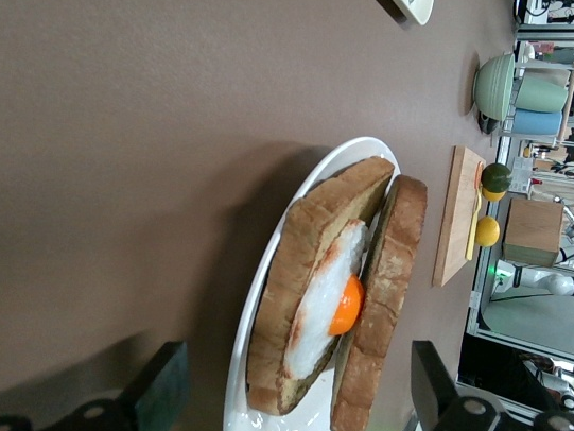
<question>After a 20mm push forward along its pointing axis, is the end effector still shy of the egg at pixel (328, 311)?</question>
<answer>yes</answer>
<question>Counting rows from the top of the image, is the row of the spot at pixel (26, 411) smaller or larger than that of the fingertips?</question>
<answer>The row number is larger for the spot at pixel (26, 411).</answer>
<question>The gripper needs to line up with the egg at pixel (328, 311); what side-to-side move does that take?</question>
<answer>11mm right.</answer>
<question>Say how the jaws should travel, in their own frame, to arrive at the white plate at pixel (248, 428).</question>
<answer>Go 27mm left, 52mm down and 28mm forward.</answer>
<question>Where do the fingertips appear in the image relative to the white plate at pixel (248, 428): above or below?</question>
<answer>The fingertips appear above the white plate at pixel (248, 428) in the image.</answer>
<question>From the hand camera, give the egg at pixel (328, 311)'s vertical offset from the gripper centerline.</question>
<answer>5mm up relative to the gripper axis.</answer>
